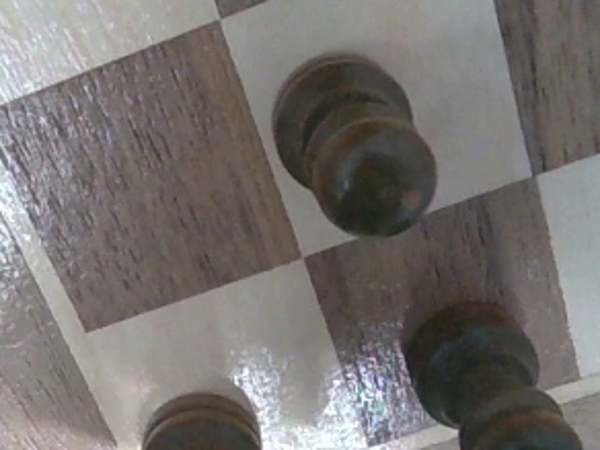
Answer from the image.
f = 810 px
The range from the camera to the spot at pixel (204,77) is 93 millimeters.
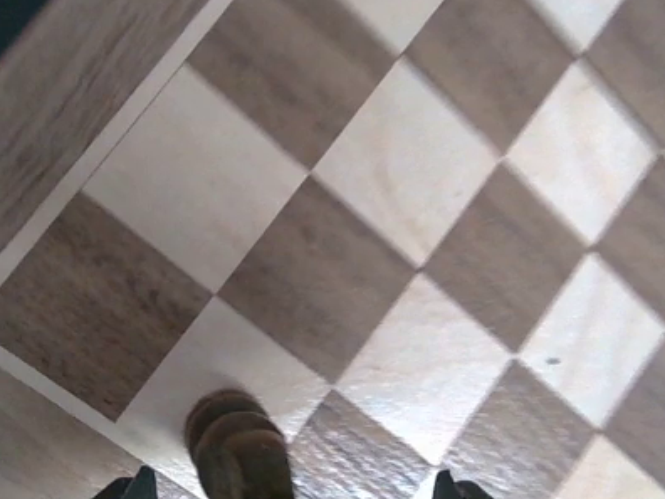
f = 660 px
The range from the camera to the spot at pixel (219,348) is 123 millimeters.
